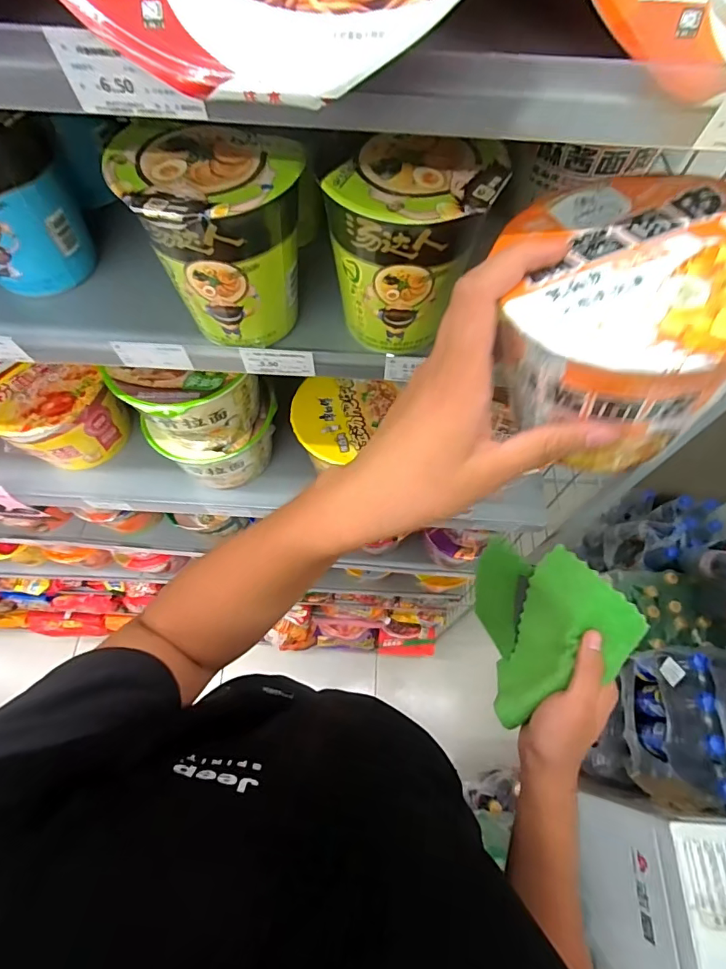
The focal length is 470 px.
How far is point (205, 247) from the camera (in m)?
0.257
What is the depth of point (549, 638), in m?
0.409
